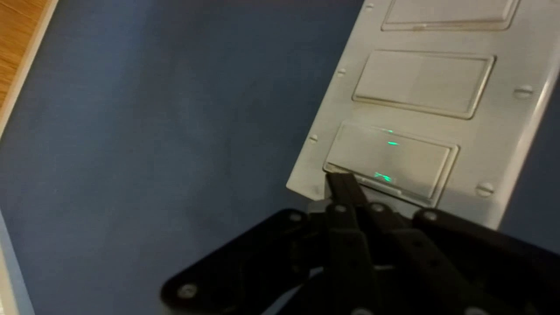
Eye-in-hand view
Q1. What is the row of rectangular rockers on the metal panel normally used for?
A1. They are normally used to turn lights or other electrical devices on and off.

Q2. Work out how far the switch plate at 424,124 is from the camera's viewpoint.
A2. 16.1 cm.

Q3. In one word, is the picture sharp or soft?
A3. Soft

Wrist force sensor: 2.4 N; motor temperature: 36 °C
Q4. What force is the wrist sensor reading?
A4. 2.4 N

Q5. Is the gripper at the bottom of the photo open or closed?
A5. It looks closed

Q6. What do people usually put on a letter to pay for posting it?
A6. A postage stamp

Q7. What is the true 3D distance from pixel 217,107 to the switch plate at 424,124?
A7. I get 18.4 cm.

